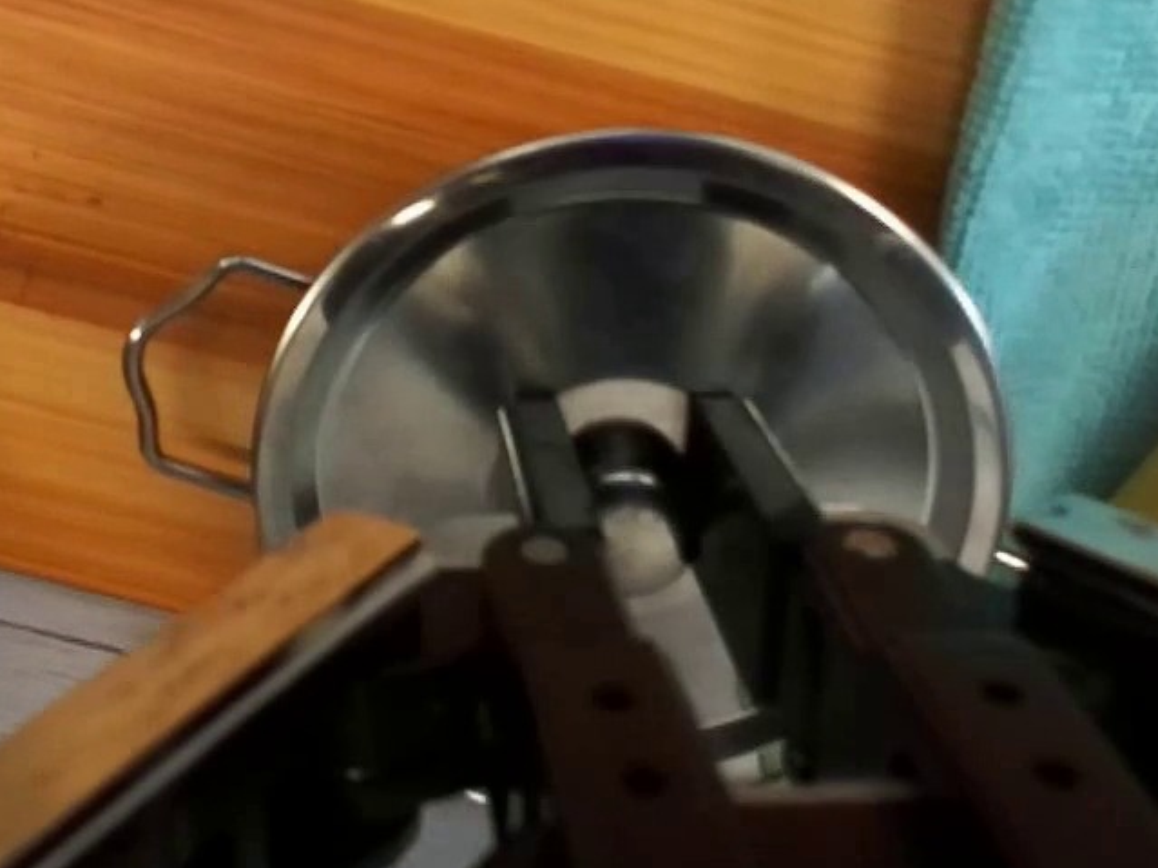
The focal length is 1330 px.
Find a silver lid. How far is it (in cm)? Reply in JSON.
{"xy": [626, 269], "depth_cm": 16.9}
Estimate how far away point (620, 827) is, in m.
0.081
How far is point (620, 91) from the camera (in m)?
0.194
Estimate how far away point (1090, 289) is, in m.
0.190
